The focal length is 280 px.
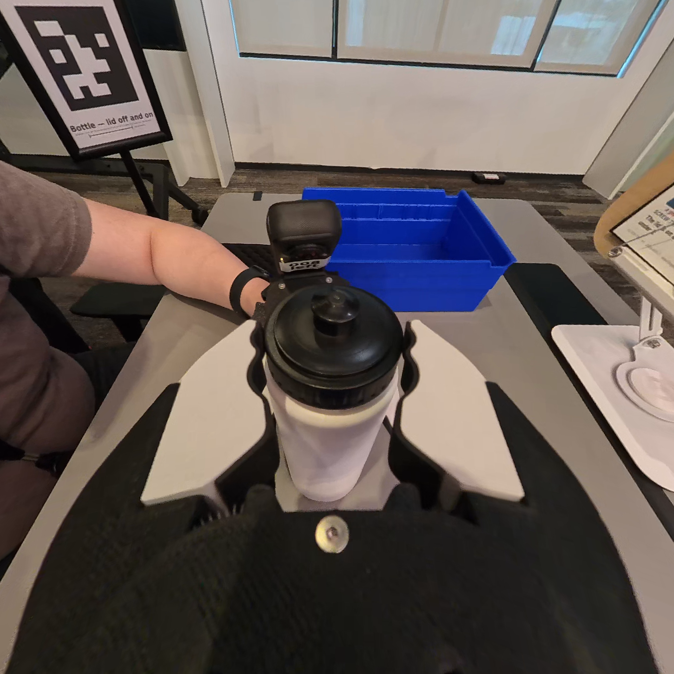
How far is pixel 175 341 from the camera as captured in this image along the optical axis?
0.393m

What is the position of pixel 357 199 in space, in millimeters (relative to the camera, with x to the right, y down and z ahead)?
(36, -245, 502)

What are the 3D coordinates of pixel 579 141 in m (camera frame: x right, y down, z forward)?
(2.183, -1.756, 2.547)

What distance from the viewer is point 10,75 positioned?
197.7cm

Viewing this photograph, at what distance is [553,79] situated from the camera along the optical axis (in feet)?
7.341

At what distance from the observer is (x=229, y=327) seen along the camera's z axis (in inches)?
16.15

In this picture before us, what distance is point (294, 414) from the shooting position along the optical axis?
0.436 ft

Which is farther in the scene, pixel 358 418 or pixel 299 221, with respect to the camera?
pixel 299 221

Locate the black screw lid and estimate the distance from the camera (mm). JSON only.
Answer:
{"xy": [334, 350], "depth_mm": 121}

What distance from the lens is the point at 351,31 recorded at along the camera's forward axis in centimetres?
204.9

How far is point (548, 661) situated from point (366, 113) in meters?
3.020

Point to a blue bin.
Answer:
(419, 255)

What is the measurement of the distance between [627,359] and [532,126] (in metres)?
3.074

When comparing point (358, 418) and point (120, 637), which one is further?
point (358, 418)

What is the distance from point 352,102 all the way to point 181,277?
2.678m

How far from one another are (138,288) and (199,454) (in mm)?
677

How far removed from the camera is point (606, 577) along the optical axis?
0.158 feet

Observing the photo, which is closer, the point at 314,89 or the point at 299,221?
the point at 299,221

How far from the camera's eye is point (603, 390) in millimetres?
357

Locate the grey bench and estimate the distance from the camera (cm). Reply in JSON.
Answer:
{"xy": [510, 328], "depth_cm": 42.8}
